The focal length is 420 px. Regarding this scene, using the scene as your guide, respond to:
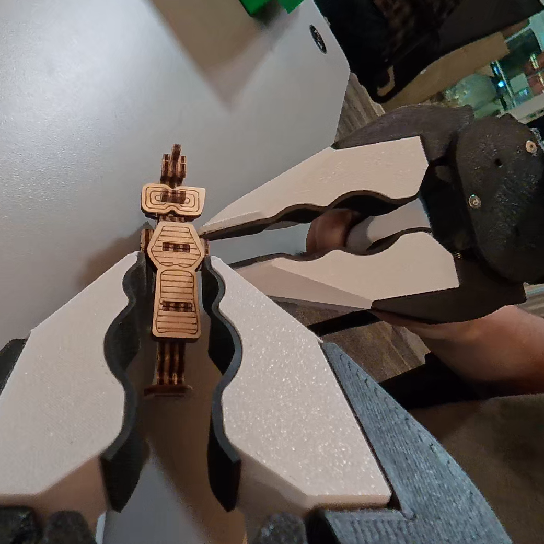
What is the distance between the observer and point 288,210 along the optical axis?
0.547ft

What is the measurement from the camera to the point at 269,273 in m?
0.16

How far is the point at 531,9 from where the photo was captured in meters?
2.08

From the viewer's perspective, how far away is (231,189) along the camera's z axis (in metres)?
0.25

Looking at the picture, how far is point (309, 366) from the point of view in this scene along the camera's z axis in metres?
0.09

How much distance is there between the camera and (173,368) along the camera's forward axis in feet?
0.42

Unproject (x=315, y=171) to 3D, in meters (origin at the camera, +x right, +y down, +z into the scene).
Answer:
(0.014, -0.038, 0.175)

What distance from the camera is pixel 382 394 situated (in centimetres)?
8.7

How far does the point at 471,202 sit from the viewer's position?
0.20 metres

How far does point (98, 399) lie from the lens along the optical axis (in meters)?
0.07
